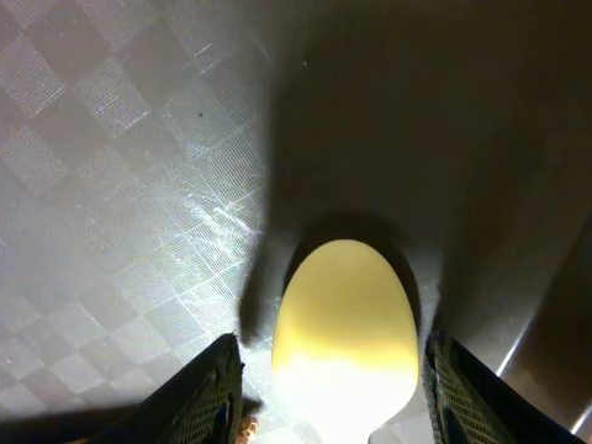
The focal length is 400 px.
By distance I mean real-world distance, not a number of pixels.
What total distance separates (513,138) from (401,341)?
0.158ft

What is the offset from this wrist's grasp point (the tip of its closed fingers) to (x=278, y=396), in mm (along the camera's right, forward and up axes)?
(-12, 15, -13)

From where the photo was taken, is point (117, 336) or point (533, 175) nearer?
point (533, 175)

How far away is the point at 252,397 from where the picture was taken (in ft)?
0.365

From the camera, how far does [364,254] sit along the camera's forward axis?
87 mm

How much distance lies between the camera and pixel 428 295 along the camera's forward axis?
9.1cm

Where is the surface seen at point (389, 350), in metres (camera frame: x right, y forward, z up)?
(0.020, 0.085, -0.028)

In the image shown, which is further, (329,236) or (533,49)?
(329,236)

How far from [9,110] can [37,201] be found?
0.81 inches

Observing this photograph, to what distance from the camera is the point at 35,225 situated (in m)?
0.099

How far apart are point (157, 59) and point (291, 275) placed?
53 millimetres

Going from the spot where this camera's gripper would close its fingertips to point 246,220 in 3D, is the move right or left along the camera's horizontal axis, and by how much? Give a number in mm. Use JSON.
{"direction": "left", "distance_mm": 18}

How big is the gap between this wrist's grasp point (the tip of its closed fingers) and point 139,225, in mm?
55

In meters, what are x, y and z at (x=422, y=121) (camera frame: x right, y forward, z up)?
(0.025, 0.076, 0.020)

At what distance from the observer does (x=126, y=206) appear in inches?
3.69

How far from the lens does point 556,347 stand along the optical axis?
0.084 metres

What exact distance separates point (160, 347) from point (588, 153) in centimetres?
11.0

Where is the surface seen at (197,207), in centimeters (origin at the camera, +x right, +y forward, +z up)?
(-2.2, 9.1, 0.3)

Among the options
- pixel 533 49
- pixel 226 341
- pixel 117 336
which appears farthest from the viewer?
pixel 117 336

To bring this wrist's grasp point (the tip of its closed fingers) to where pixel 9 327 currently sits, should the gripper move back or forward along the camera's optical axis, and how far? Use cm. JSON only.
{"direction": "forward", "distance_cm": 1.9}

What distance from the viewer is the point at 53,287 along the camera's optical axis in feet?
0.348

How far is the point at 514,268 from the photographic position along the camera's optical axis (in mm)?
85

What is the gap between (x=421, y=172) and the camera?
0.264 ft

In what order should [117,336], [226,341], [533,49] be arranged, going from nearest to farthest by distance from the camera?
[533,49] → [226,341] → [117,336]

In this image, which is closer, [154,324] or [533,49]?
[533,49]

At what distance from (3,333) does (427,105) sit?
0.124m

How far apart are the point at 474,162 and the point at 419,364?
5.3 centimetres
